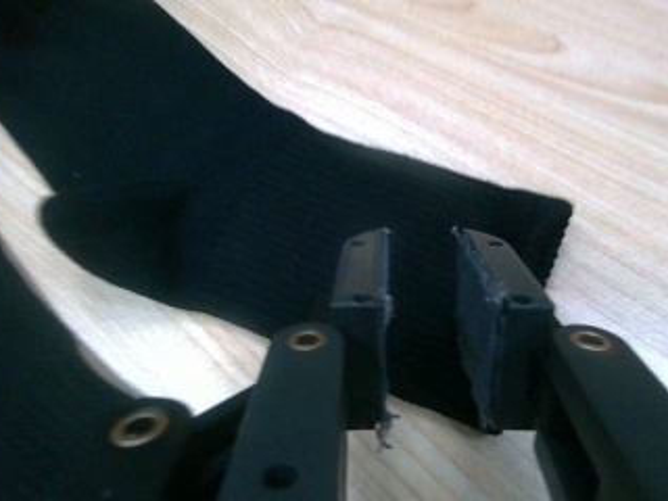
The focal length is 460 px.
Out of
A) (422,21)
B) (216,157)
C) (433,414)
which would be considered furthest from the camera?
(422,21)

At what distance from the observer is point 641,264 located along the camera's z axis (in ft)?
0.427

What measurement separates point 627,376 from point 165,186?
0.146 metres

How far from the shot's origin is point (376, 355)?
0.250 ft

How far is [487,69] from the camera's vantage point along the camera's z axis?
0.172 m

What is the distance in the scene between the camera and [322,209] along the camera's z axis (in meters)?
0.140

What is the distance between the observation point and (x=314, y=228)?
13.6cm

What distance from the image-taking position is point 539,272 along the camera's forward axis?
0.395ft

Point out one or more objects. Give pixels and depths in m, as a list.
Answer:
- sock (251, 209): 0.144 m

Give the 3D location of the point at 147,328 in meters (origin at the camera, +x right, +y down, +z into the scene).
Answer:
(-0.056, 0.024, 0.143)

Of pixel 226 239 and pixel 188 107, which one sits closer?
pixel 226 239

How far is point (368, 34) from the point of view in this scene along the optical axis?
18.9 cm

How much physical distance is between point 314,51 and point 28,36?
12.6 cm

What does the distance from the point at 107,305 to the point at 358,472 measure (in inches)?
3.57

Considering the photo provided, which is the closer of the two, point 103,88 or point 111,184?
point 111,184

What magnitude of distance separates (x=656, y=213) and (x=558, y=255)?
0.131 feet

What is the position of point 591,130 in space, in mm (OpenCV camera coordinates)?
(92, -43, 153)

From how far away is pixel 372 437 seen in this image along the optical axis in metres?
0.120
